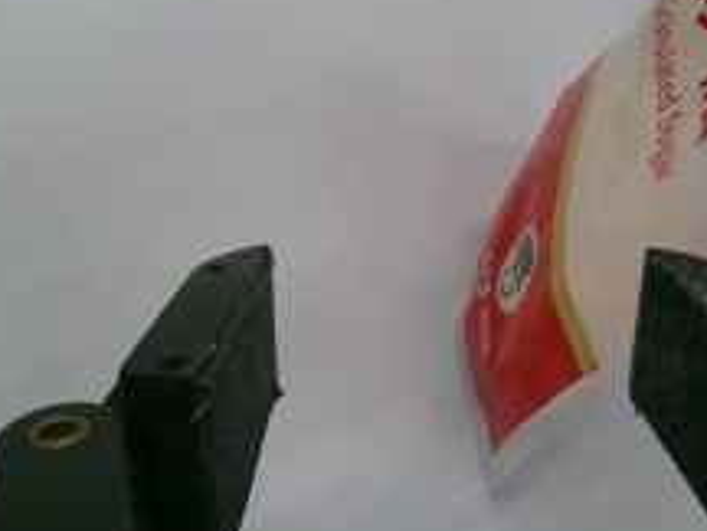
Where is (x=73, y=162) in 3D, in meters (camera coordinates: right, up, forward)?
(-0.080, 0.029, 0.207)

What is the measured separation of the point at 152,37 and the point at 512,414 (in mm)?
169

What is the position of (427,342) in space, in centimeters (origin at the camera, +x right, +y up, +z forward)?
(2.1, -2.2, 20.0)

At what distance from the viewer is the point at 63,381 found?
173mm

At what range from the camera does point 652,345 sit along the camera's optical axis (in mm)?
95

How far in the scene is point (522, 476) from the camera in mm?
185

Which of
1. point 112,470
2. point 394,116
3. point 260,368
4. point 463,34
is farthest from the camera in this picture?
point 463,34

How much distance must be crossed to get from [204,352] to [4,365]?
4.57 inches

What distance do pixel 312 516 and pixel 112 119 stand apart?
0.429ft

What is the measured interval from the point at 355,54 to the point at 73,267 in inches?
4.92

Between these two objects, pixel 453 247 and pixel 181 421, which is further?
pixel 453 247

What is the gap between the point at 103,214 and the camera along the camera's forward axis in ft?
0.657

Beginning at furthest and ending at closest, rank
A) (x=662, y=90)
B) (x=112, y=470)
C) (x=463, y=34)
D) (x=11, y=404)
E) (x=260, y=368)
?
(x=463, y=34) → (x=11, y=404) → (x=662, y=90) → (x=260, y=368) → (x=112, y=470)

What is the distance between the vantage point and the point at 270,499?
0.551 ft

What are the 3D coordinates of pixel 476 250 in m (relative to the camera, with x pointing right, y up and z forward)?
(0.038, 0.004, 0.221)

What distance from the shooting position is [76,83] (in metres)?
0.223

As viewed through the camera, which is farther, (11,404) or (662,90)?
(11,404)

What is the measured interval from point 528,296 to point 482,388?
0.030 metres

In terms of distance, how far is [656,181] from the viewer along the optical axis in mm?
131

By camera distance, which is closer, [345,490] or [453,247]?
[345,490]

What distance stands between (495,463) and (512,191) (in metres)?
0.072

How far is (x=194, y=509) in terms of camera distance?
78 millimetres

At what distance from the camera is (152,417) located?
76 mm
